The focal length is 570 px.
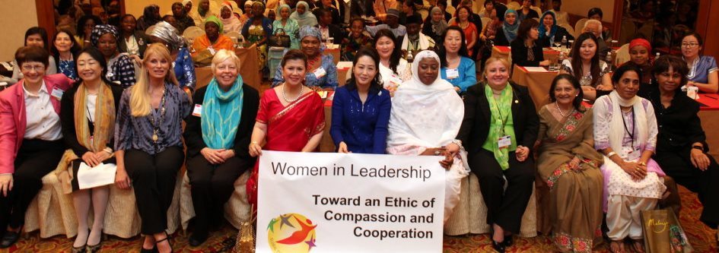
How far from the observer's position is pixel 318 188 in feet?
11.4

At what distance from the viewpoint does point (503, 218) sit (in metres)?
3.71

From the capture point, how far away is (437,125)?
12.5 ft

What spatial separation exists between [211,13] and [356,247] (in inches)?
334

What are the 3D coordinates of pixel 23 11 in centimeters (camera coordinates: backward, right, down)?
(-711, -418, -143)

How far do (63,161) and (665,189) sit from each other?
393 cm

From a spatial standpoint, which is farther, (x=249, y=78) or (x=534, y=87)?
(x=249, y=78)

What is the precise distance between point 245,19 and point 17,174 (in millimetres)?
7306

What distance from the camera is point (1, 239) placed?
3752 millimetres

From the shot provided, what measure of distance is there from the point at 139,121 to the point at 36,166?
0.75 metres

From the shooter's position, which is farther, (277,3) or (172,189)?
(277,3)

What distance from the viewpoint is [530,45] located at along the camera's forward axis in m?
6.65

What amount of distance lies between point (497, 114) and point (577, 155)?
0.60 meters

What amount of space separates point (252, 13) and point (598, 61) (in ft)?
17.2

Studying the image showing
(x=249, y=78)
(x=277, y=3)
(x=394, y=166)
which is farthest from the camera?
(x=277, y=3)

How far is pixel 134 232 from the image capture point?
3.82 metres

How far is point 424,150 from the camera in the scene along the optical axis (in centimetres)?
372

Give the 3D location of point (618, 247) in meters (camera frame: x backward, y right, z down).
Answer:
(-3.71, 1.68, 0.79)

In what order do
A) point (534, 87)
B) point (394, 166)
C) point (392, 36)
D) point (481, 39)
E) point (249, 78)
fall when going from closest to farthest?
1. point (394, 166)
2. point (392, 36)
3. point (534, 87)
4. point (249, 78)
5. point (481, 39)

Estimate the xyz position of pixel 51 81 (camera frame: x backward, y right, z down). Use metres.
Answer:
(-3.89, -2.10, -0.31)

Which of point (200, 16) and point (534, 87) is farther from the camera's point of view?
point (200, 16)

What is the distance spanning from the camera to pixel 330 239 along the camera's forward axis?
3486mm

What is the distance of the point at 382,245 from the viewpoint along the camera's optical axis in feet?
11.3
